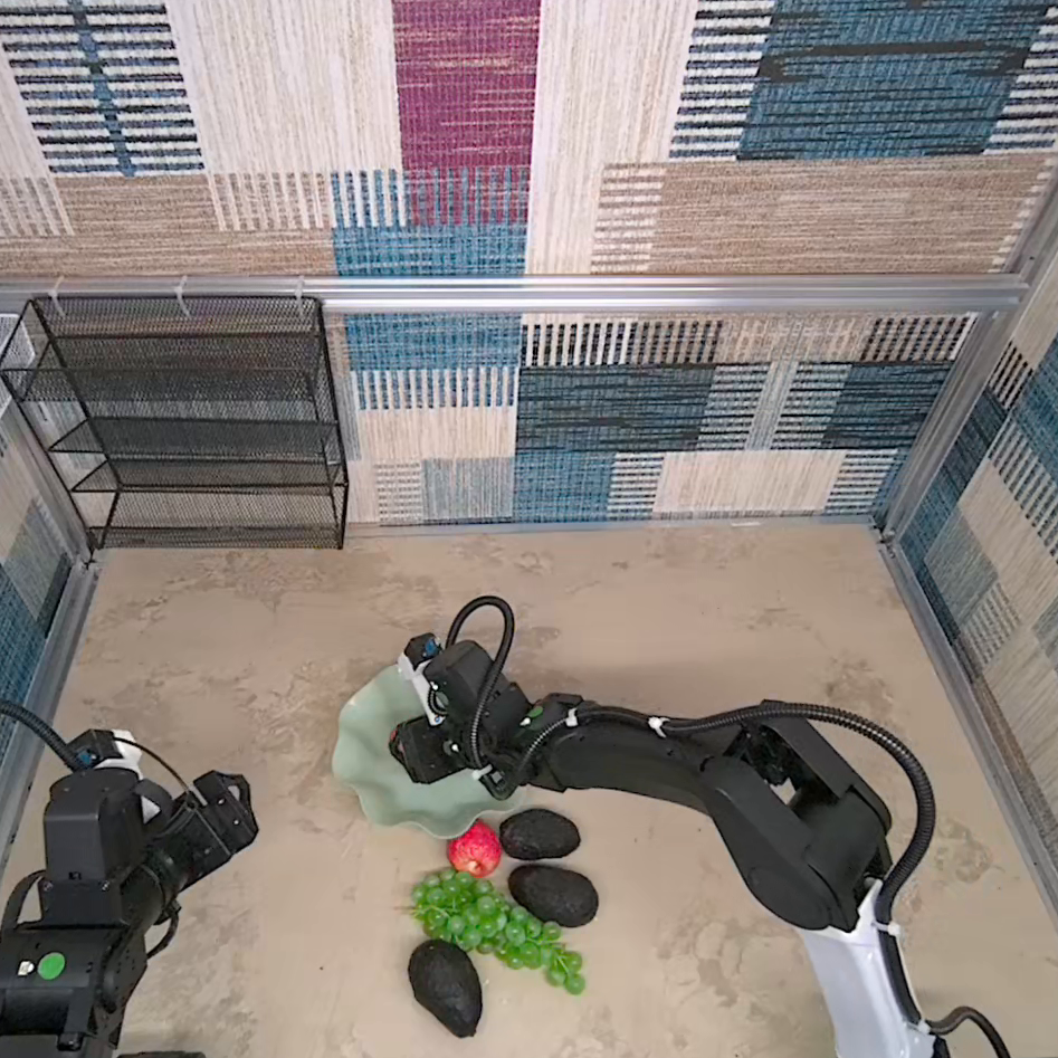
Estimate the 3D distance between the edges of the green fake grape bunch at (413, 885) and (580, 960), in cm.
18.0
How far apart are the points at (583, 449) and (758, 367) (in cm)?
24.5
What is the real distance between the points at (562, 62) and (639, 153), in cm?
12.3
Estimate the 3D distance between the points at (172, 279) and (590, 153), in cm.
47.3
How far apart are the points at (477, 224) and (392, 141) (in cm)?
12.5
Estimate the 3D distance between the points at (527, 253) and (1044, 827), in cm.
88.4
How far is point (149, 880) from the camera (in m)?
0.608
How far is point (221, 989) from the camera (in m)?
0.838
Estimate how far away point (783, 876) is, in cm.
54.7
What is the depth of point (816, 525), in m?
1.269
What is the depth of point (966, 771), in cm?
99.0
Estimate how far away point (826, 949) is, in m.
0.593
